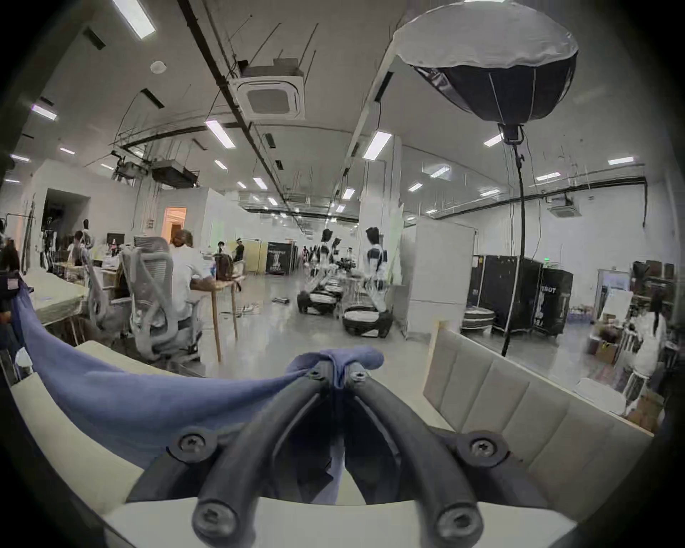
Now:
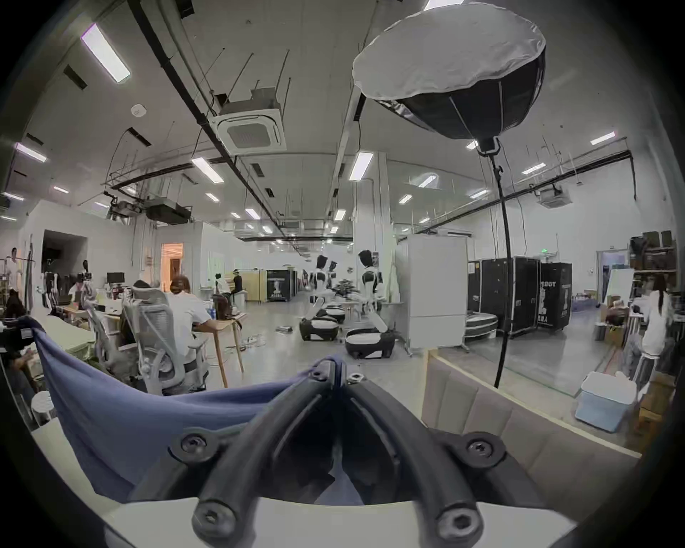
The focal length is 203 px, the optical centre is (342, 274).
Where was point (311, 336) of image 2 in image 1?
[308, 309]
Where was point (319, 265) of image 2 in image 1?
[324, 239]
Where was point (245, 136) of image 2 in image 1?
[265, 101]
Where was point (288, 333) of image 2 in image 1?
[285, 304]
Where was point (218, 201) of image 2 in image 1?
[226, 169]
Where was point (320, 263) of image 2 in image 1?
[325, 236]
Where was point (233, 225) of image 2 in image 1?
[238, 195]
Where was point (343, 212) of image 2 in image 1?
[351, 191]
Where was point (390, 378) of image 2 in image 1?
[385, 358]
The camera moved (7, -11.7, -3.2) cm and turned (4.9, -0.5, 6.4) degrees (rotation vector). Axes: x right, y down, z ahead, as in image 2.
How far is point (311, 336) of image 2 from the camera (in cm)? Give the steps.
Same point in image 1: (308, 309)
Lens distortion: small
Corrected for the turn = (308, 309) rotated by (-4.9, 0.5, -6.4) degrees = (314, 331)
Shift in y = 331 - 336 = -5 px, too small to triangulate
Depth by eye ≈ 348.6 cm
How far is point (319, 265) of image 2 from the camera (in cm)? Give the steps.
Same point in image 1: (324, 239)
Lens distortion: small
Corrected for the turn = (324, 239) rotated by (-4.9, 0.5, -6.4) degrees = (323, 259)
Shift in y = 259 - 265 = -6 px, too small to triangulate
Depth by eye ≈ 371.3 cm
